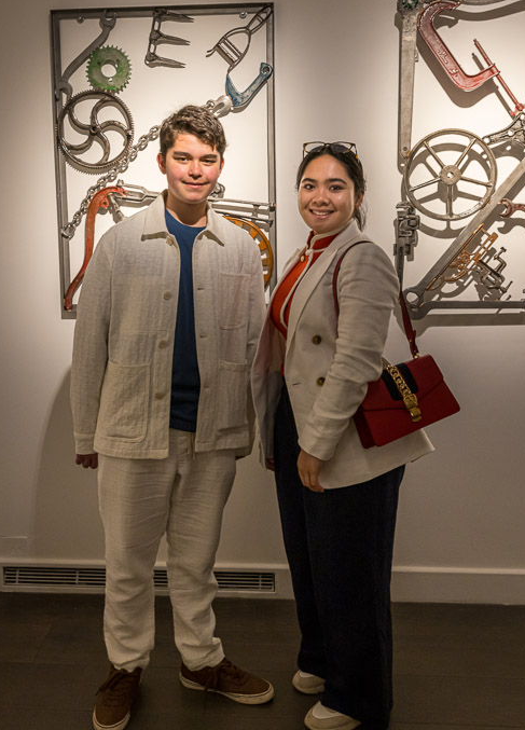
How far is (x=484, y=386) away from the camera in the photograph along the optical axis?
8.28 ft

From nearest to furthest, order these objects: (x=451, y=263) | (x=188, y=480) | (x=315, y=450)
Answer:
(x=315, y=450)
(x=188, y=480)
(x=451, y=263)

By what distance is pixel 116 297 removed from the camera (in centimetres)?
188

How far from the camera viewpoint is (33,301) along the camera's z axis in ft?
8.36

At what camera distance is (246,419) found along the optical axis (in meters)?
2.02

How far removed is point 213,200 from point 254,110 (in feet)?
1.05

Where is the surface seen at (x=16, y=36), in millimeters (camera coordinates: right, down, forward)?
(-806, -1078, 2384)

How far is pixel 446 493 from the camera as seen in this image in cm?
259

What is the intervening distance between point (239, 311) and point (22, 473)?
120cm

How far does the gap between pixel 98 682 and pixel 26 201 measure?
1.58 m

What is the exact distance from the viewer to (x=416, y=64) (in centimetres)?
234

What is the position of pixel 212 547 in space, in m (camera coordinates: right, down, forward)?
(-0.14, 0.52, 2.05)

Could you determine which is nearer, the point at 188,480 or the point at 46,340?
the point at 188,480

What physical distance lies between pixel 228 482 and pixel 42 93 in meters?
1.44

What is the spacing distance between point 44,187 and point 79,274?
1.04ft

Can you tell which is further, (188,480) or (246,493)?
(246,493)

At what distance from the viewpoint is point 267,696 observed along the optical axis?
204 cm

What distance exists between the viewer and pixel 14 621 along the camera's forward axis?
2.50 m

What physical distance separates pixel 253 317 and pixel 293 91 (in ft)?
2.76

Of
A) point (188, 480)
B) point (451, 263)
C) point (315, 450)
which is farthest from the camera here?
point (451, 263)

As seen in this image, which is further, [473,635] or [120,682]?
[473,635]

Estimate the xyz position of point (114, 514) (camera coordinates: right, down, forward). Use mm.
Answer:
(-397, 403, 1938)

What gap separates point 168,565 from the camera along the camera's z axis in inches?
81.8
